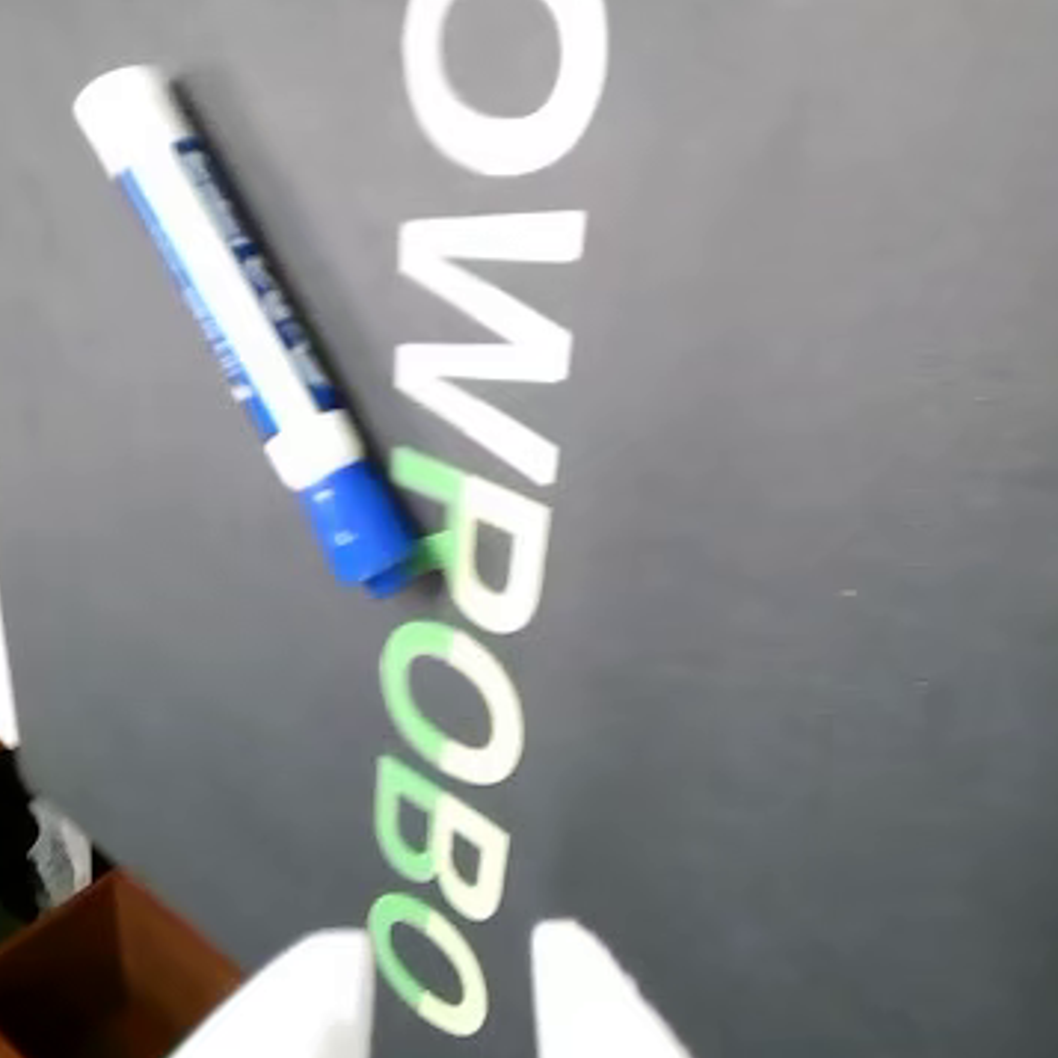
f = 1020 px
The longest visible dimension of the blue marker is twelve centimetres.
distance from the blue marker located at x=247, y=330 to the mat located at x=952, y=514 is roughly thirteen centimetres
The real-world width of the blue marker is close to two centimetres.
Measured from the camera, the blue marker is twenty-one centimetres away.
